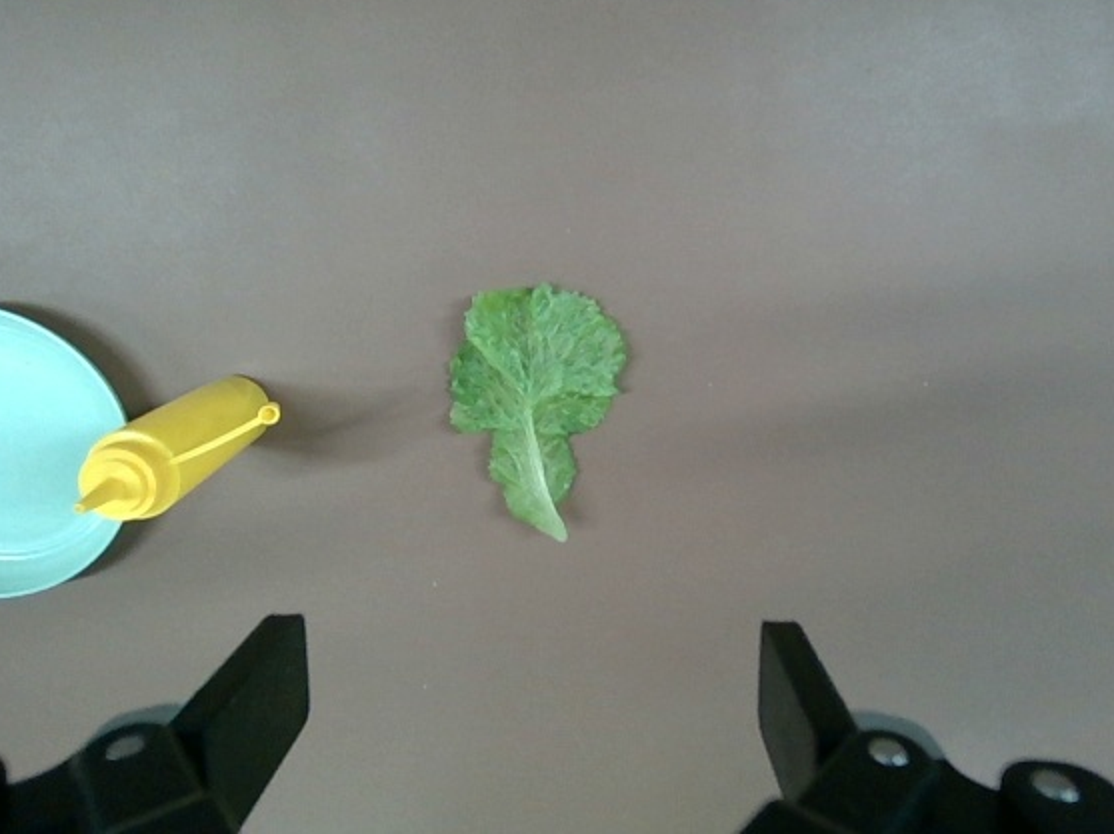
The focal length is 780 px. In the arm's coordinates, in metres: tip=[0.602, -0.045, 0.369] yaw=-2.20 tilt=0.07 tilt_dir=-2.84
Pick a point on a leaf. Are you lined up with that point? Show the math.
Leaf: at (535, 369)
Where the gripper would land: (540, 364)
Offset right in the picture ≈ -0.005 m
Offset up in the picture ≈ -0.002 m
Picture right, in the arm's axes = (cos(yaw), sin(yaw)) = (cos(-2.20), sin(-2.20)) = (-0.589, -0.808)
Picture up, in the arm's axes = (-sin(yaw), cos(yaw)) = (0.808, -0.589)
Move = offset right × picture right + offset up × picture up = -0.005 × (-0.589, -0.808) + (-0.002) × (0.808, -0.589) = (0.001, 0.005) m
Goal = tip + move = (0.602, -0.045) + (0.001, 0.005) = (0.603, -0.040) m
Distance to move = √(0.001² + 0.005²) = 0.005 m
Lined up (within 0.02 m)? 0.005 < 0.02, so yes
